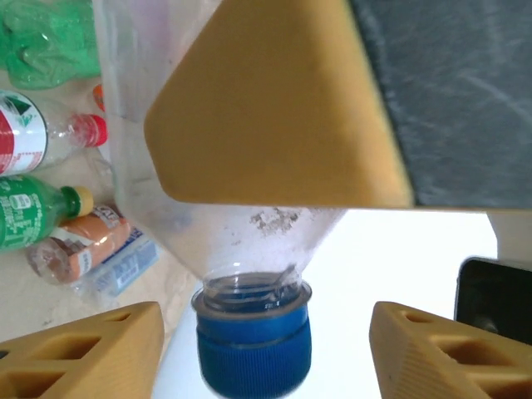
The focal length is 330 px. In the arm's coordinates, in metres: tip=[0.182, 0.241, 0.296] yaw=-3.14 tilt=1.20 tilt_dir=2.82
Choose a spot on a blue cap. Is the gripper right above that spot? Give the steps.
Blue cap: at (258, 357)
Going straight down, the gripper lands at: (266, 315)
Error right in the picture ≈ -0.015 m
Error up in the picture ≈ 0.009 m, after correcting for the viewing angle (in raw pixels, the point is below the landing spot)
Picture right, in the arm's axes = (cos(yaw), sin(yaw)) = (cos(-3.14), sin(-3.14)) = (-1.000, -0.002)
Picture up, in the arm's axes = (-sin(yaw), cos(yaw)) = (0.002, -1.000)
Move = error right * picture right + error up * picture up = -0.015 * (-1.000, -0.002) + 0.009 * (0.002, -1.000) = (0.015, -0.009) m
New position = tip + move = (0.182, 0.241) + (0.015, -0.009) = (0.197, 0.232) m
Distance to move = sqrt(0.015^2 + (-0.009)^2) = 0.017 m
Lined up (within 0.02 m)? 0.017 < 0.02, so yes
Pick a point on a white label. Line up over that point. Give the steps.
White label: at (22, 126)
Going straight down, the gripper lands at: (266, 315)
Error right in the picture ≈ 0.074 m, after correcting for the viewing angle (in raw pixels, the point is left of the landing spot)
Error up in the picture ≈ -0.030 m, after correcting for the viewing angle (in raw pixels, the point is above the landing spot)
Picture right, in the arm's axes = (cos(yaw), sin(yaw)) = (cos(-3.14), sin(-3.14)) = (-1.000, -0.002)
Picture up, in the arm's axes = (-sin(yaw), cos(yaw)) = (0.002, -1.000)
Move = error right * picture right + error up * picture up = 0.074 * (-1.000, -0.002) + (-0.030) * (0.002, -1.000) = (-0.074, 0.030) m
New position = tip + move = (0.182, 0.241) + (-0.074, 0.030) = (0.108, 0.271) m
Distance to move = sqrt((-0.074)^2 + 0.030^2) = 0.080 m
Already lined up (within 0.02 m)? 0.080 >= 0.02, so no
